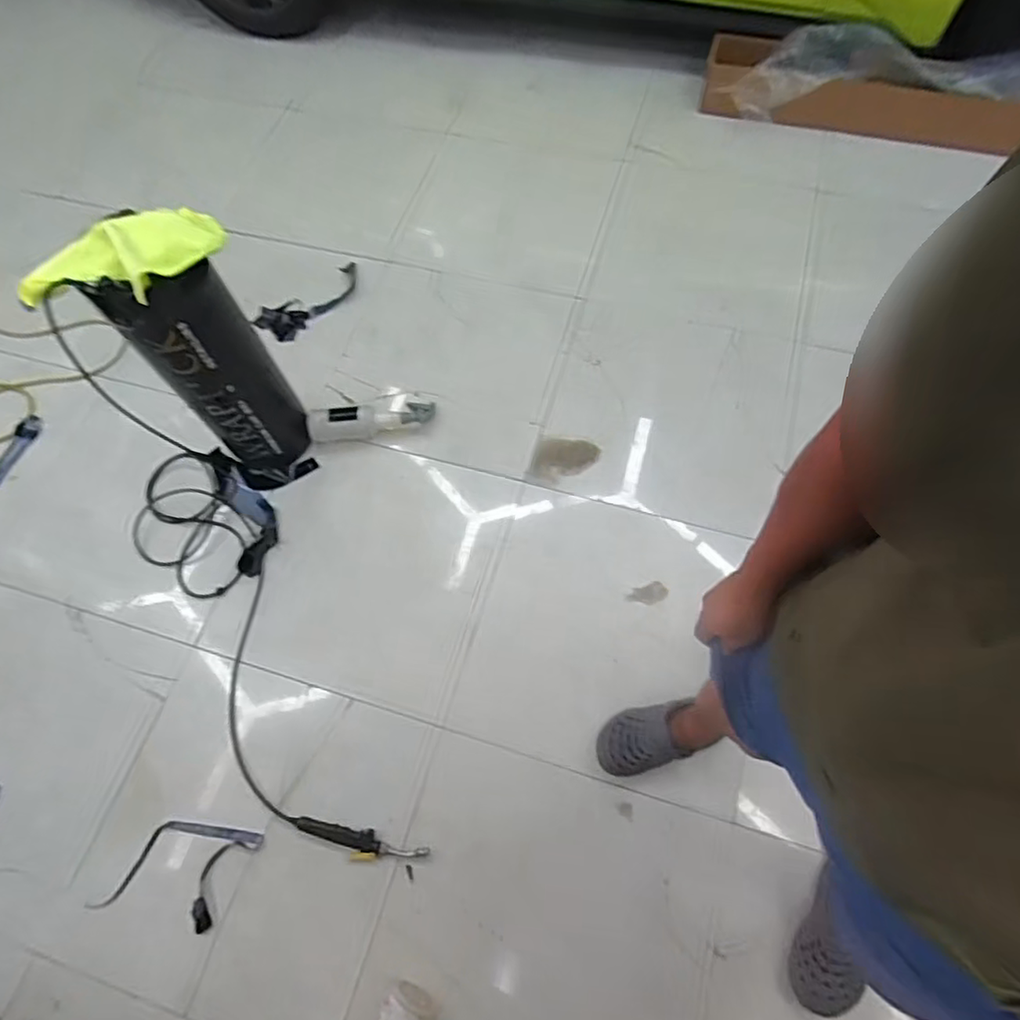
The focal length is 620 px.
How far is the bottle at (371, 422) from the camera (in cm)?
160.0
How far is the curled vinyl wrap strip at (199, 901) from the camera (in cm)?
122.8
